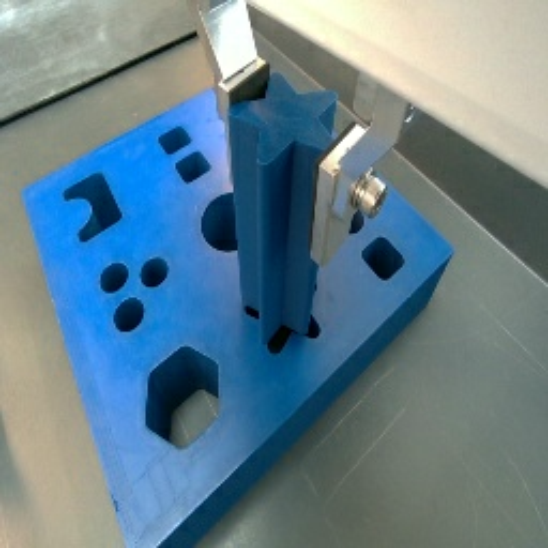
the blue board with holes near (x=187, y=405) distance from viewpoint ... 0.227 metres
